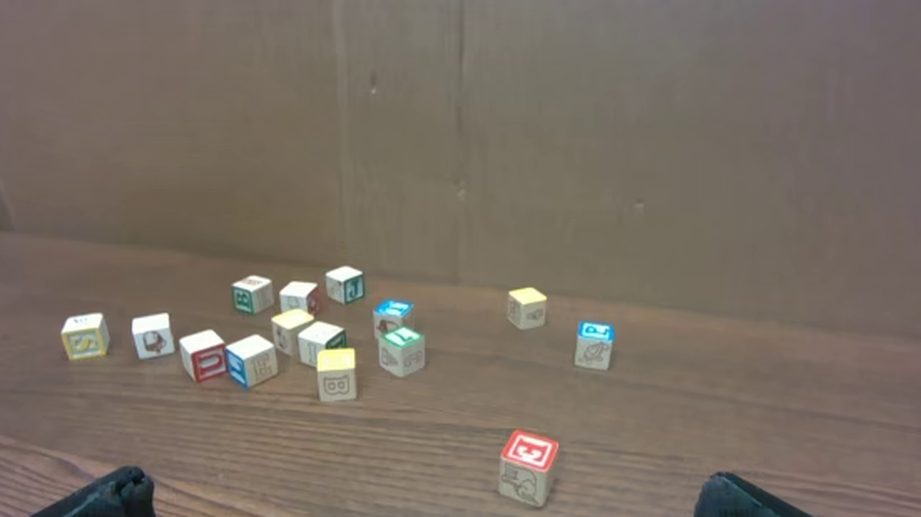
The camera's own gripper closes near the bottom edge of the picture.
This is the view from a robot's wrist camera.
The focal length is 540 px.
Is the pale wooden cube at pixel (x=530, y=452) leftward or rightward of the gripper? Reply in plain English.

Right, that's it.

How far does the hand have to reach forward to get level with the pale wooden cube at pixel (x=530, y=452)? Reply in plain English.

About 194 millimetres.

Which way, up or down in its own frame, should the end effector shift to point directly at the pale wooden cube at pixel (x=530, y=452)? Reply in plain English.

It's down.

